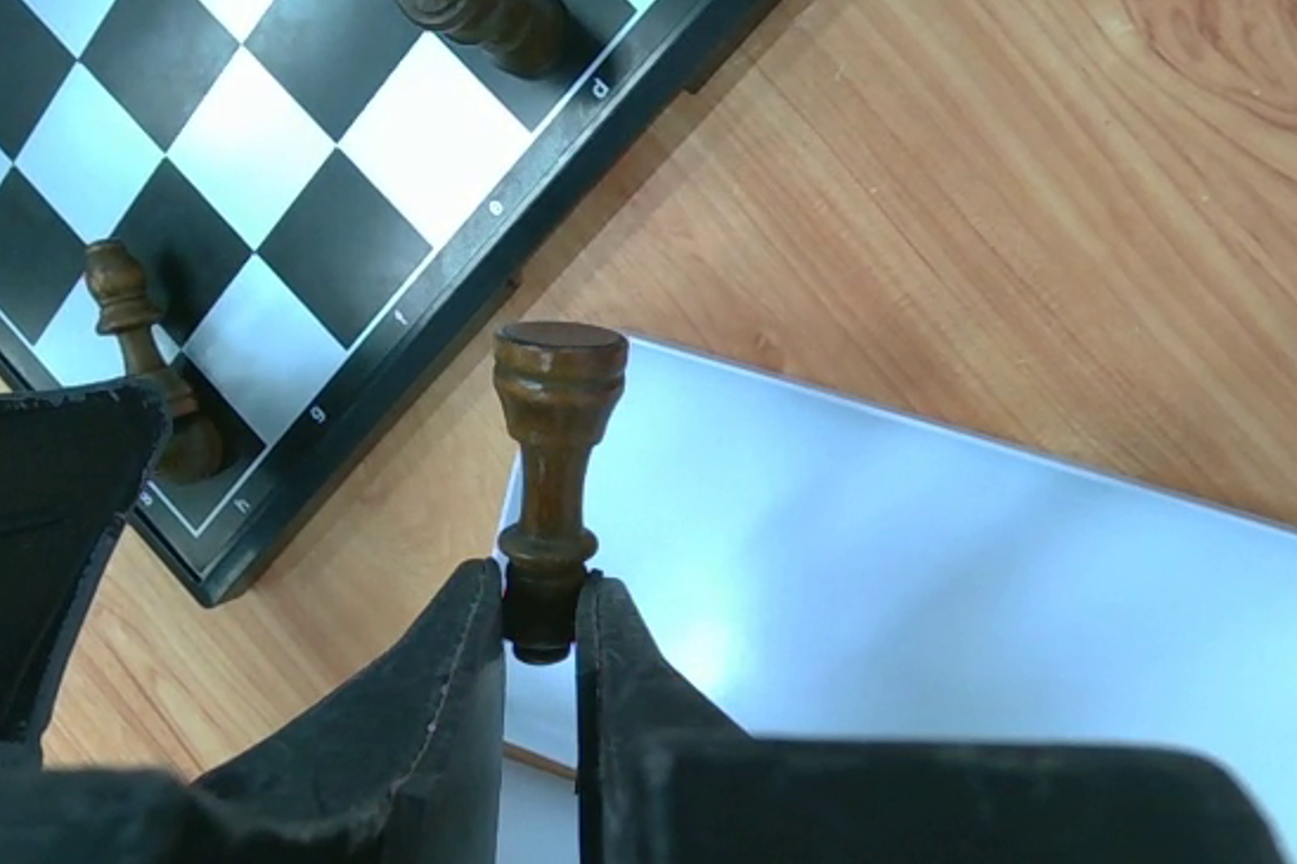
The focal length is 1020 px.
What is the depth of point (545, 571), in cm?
13.7
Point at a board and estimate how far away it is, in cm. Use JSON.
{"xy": [60, 76], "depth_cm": 23.7}
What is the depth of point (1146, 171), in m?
0.192
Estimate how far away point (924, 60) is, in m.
0.199
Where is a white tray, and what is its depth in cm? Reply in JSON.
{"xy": [905, 581], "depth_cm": 21.6}
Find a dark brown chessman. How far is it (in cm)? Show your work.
Position in the image: (117, 282)
Endpoints: (102, 242), (199, 479)
Apparent size = √((199 − 102)² + (479 − 242)²) = 256 px
True size ≈ 5.7 cm
Depth = focal length × true size ÷ apparent size = 1020 × 5.7 ÷ 256 = 22.7 cm
